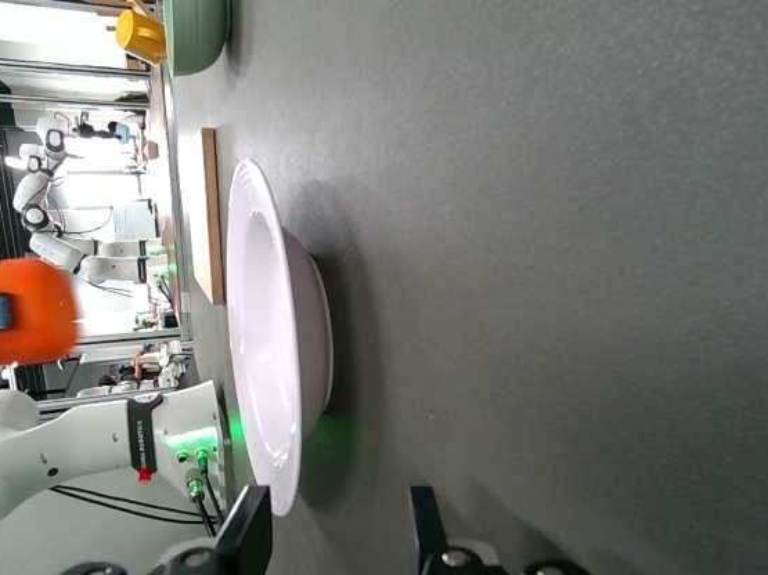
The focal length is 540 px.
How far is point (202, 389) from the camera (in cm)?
90.7
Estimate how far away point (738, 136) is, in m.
0.09
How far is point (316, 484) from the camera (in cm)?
35.6
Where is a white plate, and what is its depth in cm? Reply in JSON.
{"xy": [278, 360], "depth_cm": 38.2}
